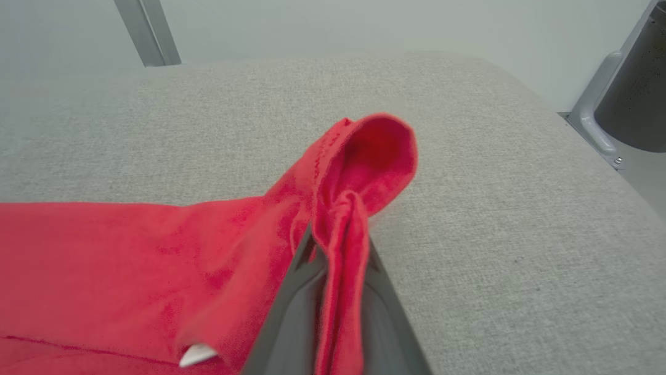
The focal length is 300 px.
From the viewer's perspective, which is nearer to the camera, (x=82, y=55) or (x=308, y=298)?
(x=308, y=298)

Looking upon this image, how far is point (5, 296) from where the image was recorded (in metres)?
0.132

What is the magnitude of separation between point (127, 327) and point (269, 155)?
0.428 ft

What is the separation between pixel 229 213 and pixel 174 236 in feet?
0.100

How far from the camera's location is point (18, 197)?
0.183m

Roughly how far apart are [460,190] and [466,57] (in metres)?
0.233

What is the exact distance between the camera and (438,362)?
0.131 meters

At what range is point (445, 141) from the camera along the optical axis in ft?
0.778

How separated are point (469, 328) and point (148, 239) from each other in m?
0.167

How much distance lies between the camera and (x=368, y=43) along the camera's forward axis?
0.630 m

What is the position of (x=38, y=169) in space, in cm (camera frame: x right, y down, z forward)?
(-20.4, -1.3, 20.1)

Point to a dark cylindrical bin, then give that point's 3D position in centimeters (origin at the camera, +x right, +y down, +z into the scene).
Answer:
(664, 72), at (79.1, -27.5, 71.7)

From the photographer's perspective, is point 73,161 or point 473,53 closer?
point 73,161

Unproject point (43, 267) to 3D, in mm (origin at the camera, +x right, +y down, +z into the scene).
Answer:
(-144, 40, 143)

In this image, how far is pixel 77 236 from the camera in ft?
0.509

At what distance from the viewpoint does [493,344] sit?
0.138 metres

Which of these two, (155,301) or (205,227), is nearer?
(155,301)

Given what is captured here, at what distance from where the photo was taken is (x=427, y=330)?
0.140 m
